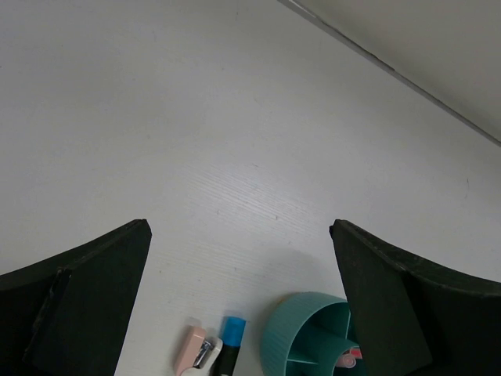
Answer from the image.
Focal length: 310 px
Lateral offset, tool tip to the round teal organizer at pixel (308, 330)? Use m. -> Right 0.080m
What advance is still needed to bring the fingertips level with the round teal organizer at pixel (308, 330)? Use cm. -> 3.0cm
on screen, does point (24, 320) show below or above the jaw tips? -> Below
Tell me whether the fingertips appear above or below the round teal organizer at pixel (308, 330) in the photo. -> Above
